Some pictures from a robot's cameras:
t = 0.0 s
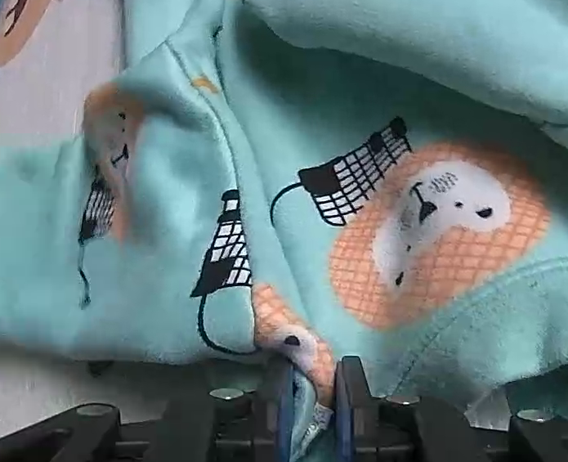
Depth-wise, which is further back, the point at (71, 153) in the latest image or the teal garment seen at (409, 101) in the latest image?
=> The point at (71, 153) in the latest image.
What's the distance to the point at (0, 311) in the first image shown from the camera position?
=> 9.4 inches.
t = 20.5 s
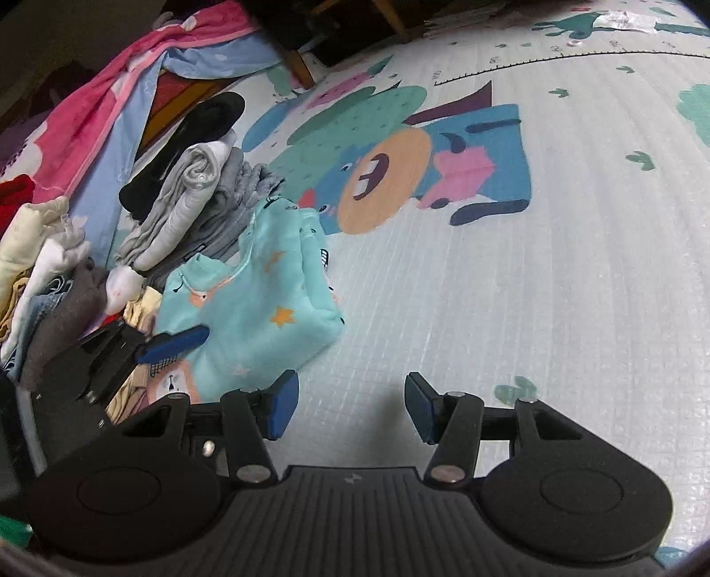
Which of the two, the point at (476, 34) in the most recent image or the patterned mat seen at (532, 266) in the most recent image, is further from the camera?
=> The point at (476, 34) in the most recent image.
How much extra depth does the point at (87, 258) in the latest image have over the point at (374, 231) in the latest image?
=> 3.1 inches.
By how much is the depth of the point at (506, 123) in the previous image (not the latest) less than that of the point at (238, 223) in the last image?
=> 9.2 inches.
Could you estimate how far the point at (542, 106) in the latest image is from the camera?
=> 9.6 inches.
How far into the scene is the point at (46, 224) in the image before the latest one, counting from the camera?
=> 9.7 inches.
